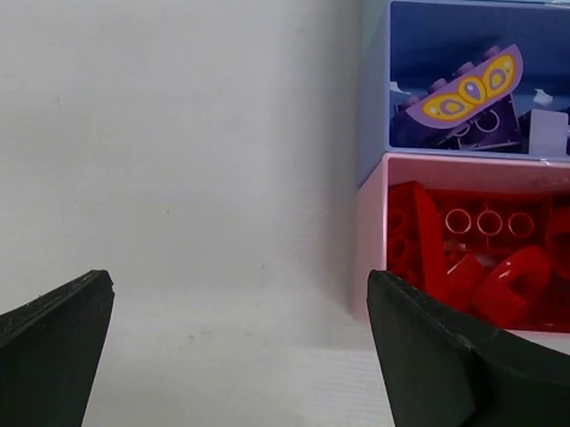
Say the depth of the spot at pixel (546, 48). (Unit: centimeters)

25.2 centimeters.

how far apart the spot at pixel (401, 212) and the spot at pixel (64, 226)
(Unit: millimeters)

187 millimeters.

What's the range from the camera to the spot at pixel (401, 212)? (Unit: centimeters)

23.2 centimeters.

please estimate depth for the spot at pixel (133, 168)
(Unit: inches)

10.7 inches.

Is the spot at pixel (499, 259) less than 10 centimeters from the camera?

No.

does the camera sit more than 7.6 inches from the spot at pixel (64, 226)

Yes.

